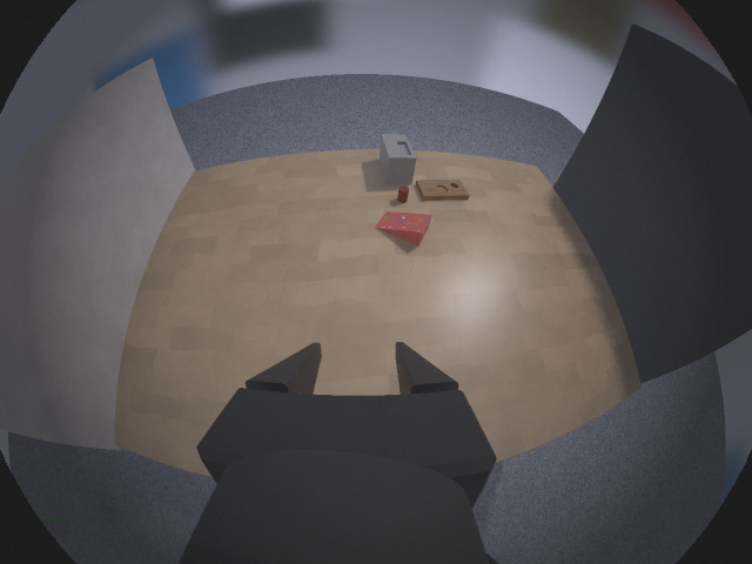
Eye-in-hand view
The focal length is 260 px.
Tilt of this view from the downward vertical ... 30°
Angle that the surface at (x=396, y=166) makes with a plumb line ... 0°
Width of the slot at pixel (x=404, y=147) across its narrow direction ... 0.02 m
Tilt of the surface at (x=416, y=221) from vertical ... 67°
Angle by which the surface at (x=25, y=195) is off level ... 90°
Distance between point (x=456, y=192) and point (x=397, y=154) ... 0.14 m
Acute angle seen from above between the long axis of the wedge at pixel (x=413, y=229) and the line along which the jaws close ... 28°
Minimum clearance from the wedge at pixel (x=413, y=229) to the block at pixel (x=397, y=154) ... 0.08 m
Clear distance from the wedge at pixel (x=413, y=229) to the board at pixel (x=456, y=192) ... 0.07 m
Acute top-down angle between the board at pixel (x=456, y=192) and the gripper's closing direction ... 9°
